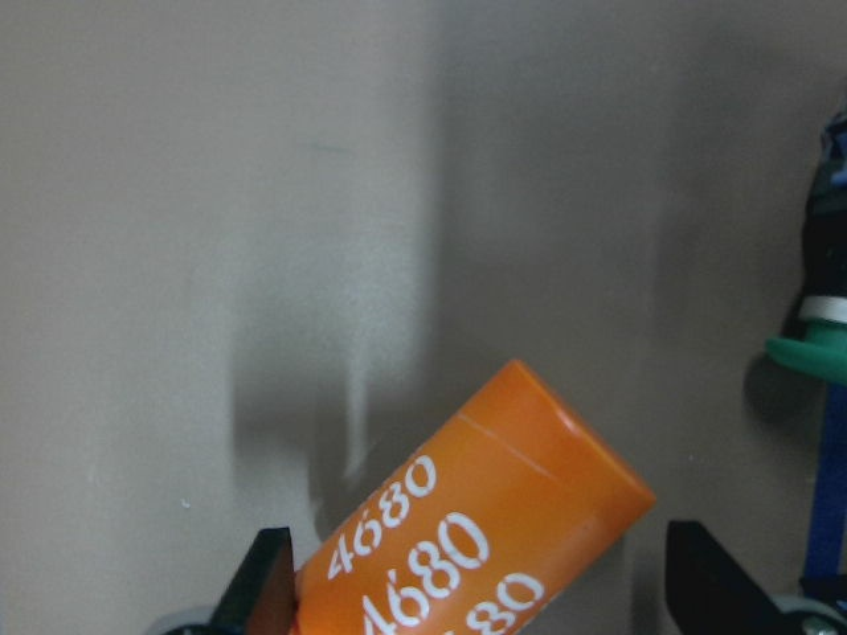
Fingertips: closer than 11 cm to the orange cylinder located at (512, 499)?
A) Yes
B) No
A

